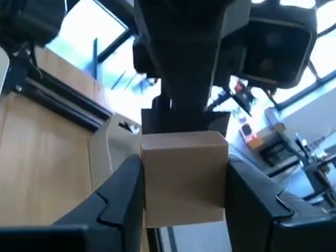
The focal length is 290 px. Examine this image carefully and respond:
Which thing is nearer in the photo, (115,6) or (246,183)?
(246,183)

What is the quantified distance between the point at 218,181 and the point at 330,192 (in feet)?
11.970

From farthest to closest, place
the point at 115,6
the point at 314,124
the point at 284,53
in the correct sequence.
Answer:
the point at 314,124 > the point at 115,6 > the point at 284,53

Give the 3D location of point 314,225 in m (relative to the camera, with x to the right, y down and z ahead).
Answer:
(0.027, 0.018, 0.054)

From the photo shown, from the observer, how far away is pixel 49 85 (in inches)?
21.71

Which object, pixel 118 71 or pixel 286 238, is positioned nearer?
pixel 286 238

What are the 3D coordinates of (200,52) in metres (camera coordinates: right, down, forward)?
(0.016, -0.038, 0.150)

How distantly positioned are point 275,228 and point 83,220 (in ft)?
0.137

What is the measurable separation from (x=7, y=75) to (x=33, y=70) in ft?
0.181

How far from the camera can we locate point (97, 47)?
9.011 ft

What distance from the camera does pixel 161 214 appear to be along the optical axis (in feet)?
0.357

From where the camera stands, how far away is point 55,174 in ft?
1.528

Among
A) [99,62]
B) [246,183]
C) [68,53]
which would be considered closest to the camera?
[246,183]

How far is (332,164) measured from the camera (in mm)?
3313

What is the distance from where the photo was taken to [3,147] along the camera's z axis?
0.414 metres

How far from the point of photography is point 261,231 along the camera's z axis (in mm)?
71

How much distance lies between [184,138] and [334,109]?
536.7 centimetres

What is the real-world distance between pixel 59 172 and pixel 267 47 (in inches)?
15.38

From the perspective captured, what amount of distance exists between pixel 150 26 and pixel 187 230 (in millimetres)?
2451

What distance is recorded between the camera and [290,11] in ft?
0.646

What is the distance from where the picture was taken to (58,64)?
2.101 ft

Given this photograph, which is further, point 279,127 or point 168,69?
point 279,127

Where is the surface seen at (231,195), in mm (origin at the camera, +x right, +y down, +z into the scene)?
(20, 21, 90)
